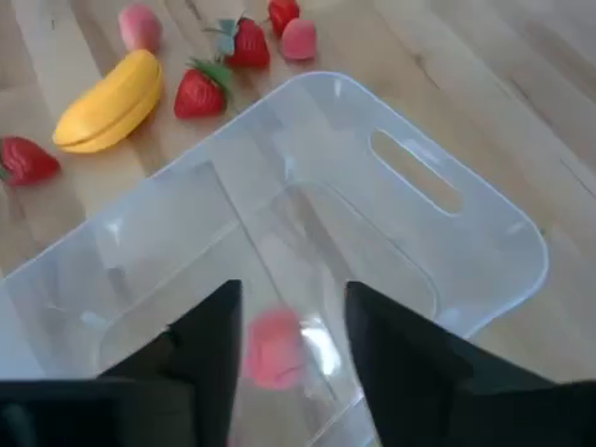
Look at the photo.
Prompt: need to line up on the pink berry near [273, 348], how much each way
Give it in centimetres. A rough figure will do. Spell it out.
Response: zero centimetres to the left; eight centimetres down

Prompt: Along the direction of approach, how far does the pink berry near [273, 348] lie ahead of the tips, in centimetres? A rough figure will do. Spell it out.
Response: nine centimetres

